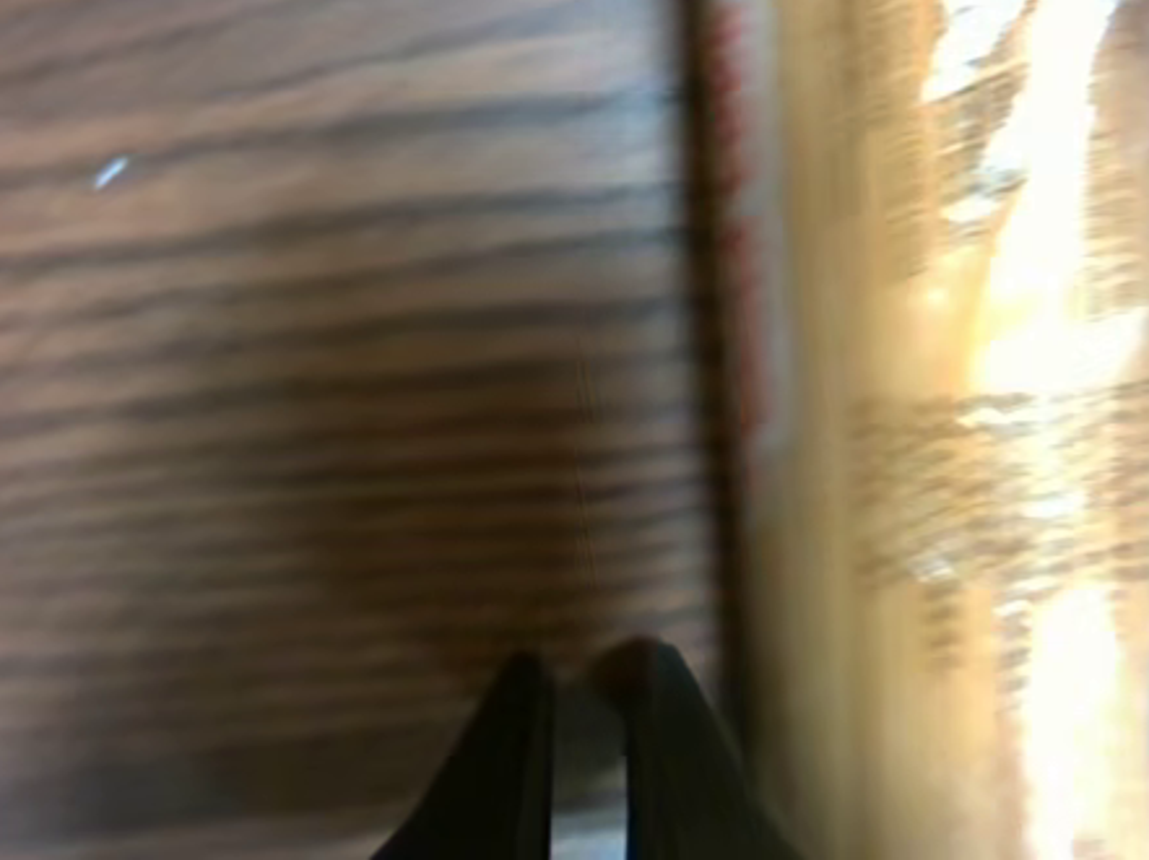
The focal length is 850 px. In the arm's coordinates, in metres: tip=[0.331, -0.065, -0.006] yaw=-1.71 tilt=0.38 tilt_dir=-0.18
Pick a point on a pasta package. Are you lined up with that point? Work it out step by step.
Pasta package: at (970, 159)
Spot straight below the gripper: (568, 682)
Gap right in the picture ≈ 0.036 m
Gap up in the picture ≈ 0.056 m
Picture right, in the arm's axes = (cos(yaw), sin(yaw)) = (cos(-1.71), sin(-1.71)) = (-0.139, -0.990)
Picture up, in the arm's axes = (-sin(yaw), cos(yaw)) = (0.990, -0.139)
Move = gap right * picture right + gap up * picture up = 0.036 * (-0.139, -0.990) + 0.056 * (0.990, -0.139) = (0.050, -0.043) m
Target = tip + move = (0.331, -0.065) + (0.050, -0.043) = (0.381, -0.108) m
Distance to move = sqrt(0.050^2 + (-0.043)^2) = 0.066 m
Lined up (within 0.02 m)? 0.066 >= 0.02, so no
